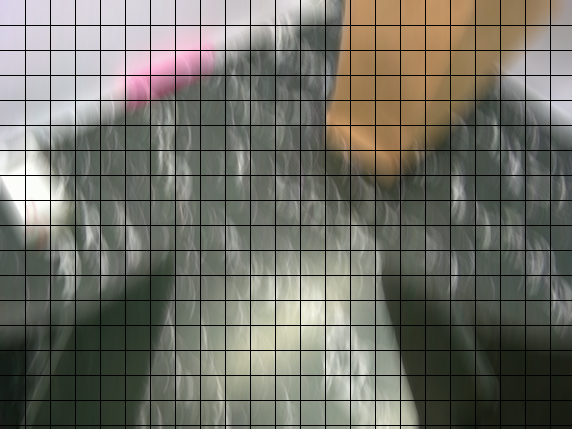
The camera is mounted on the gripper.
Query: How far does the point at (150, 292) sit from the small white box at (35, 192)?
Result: ~0.405 m
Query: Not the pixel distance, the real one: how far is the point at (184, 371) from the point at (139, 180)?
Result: ~0.260 m
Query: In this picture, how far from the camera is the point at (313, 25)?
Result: ~0.649 m
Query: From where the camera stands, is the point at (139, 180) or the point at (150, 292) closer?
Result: the point at (150, 292)
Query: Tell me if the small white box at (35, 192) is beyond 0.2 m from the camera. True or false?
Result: true
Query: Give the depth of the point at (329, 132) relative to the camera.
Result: ~0.528 m
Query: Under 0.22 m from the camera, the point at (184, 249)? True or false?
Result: false
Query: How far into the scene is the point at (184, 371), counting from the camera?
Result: ~0.373 m
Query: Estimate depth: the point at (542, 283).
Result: ~0.427 m
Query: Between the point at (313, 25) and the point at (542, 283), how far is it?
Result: ~0.557 m
